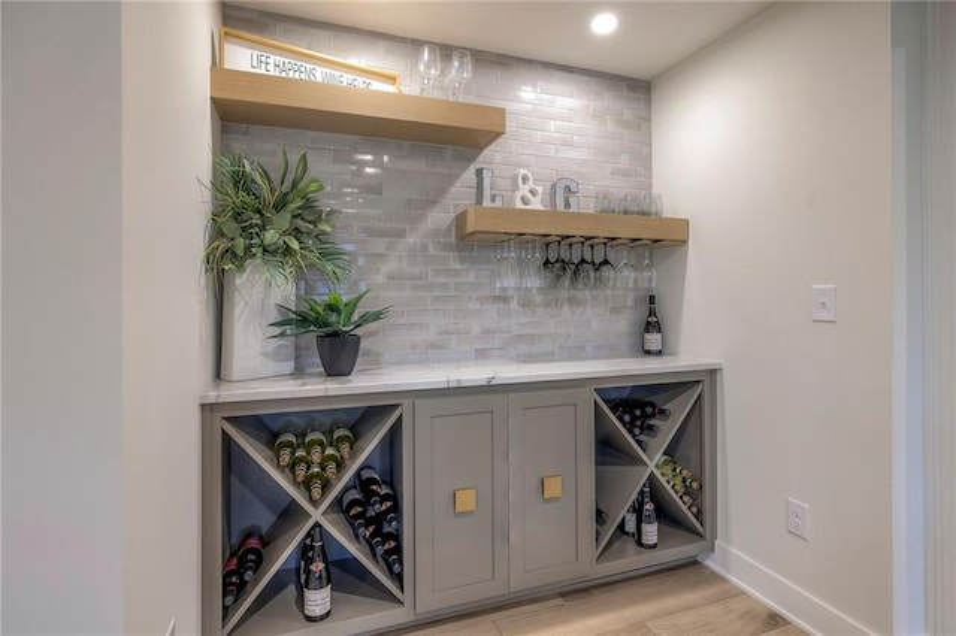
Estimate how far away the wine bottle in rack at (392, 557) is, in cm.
171.3
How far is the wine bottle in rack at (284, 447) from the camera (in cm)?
161.7
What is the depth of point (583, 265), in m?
2.344
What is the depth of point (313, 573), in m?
1.615
